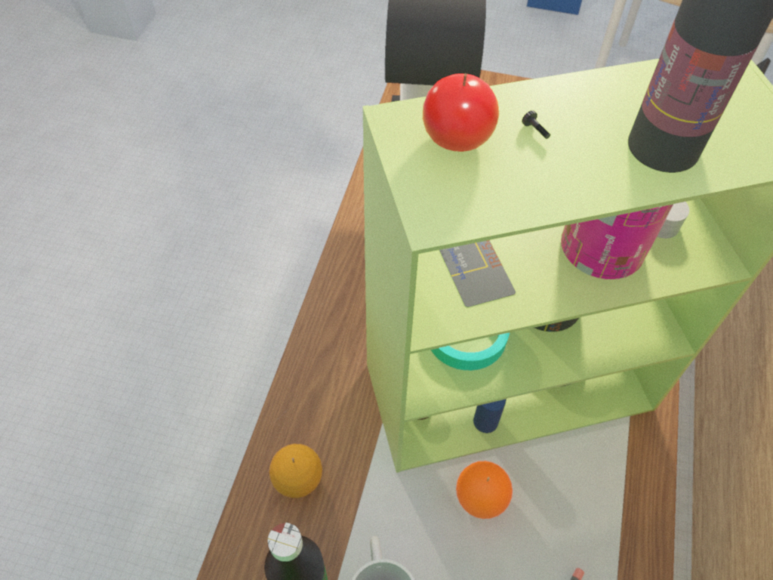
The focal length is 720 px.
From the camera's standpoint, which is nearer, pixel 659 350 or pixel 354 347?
pixel 659 350

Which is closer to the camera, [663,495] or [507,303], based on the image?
[507,303]

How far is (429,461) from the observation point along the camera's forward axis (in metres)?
0.937

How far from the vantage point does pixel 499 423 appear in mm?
968

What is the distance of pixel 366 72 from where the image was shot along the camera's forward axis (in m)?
2.352

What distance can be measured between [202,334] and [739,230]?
1.347 metres

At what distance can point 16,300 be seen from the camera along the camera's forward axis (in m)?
1.840

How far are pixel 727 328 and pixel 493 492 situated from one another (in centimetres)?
97.6

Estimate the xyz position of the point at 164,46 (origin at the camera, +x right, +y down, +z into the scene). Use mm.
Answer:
(-740, -813, 2412)

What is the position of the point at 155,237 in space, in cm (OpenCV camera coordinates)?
(-62.6, -14.2, 196.0)

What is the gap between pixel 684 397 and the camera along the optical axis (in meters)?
1.714

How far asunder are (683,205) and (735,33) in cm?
28.2

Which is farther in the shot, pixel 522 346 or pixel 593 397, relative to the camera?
pixel 593 397

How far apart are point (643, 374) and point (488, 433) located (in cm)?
23.2

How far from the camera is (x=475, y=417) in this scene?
0.946 meters

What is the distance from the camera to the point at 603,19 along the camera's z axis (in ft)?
8.297

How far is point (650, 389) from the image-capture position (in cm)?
97.9
